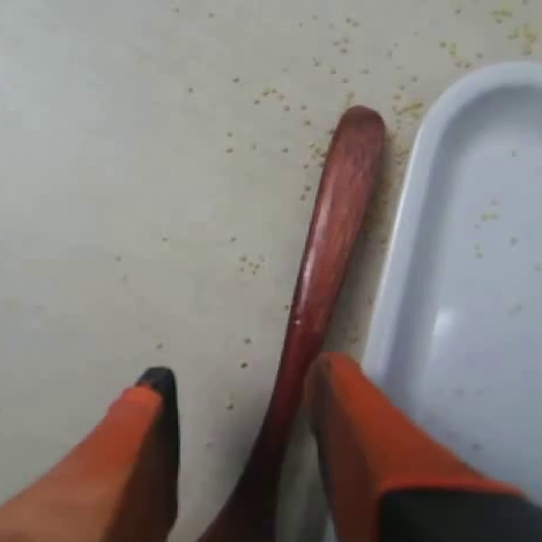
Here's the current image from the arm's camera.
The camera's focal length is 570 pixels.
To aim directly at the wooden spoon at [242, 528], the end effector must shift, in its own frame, down.
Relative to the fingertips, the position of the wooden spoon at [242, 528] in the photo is lower.
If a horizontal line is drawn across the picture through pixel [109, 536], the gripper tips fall above it.
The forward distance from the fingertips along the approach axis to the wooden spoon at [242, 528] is 0.015 m.
